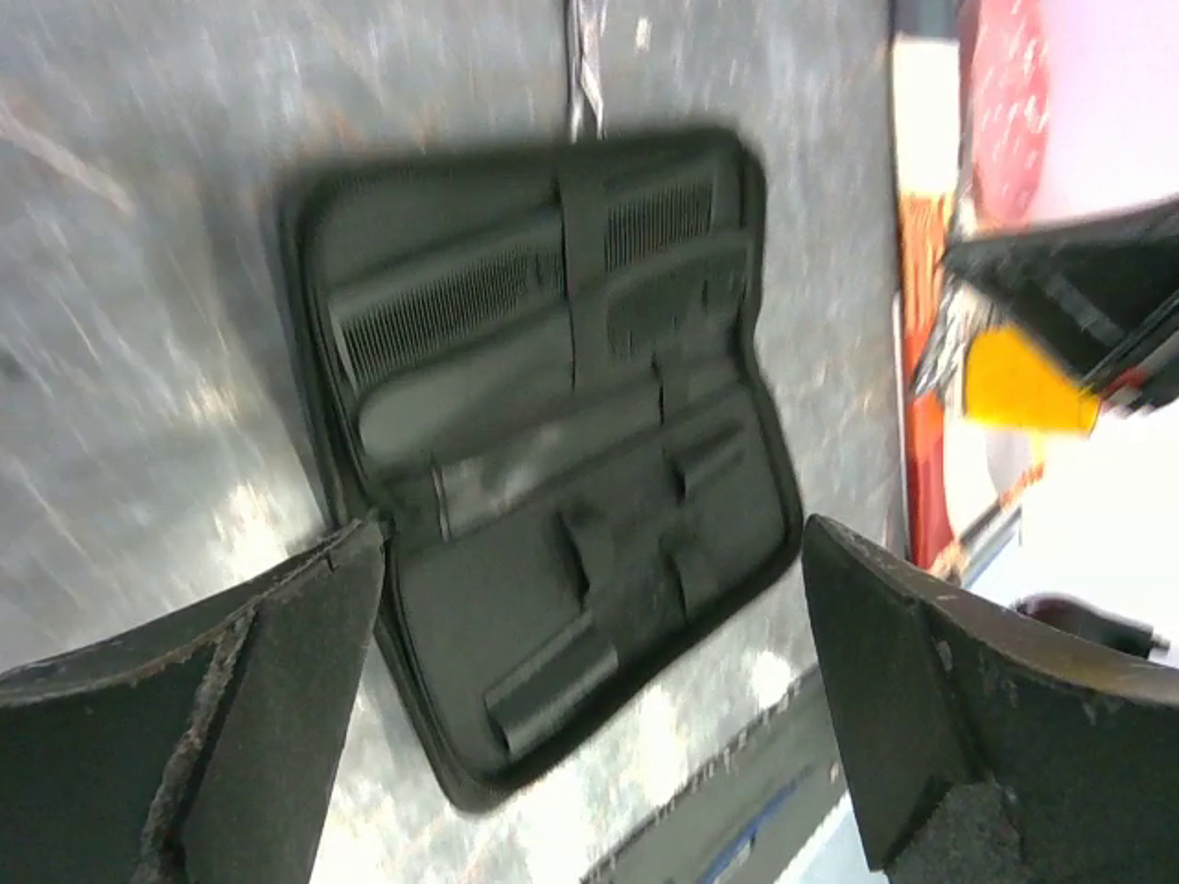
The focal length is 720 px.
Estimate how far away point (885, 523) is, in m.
0.513
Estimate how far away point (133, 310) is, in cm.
17.6
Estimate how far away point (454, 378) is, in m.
0.226
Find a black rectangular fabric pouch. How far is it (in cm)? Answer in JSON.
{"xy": [538, 396], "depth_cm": 25.8}
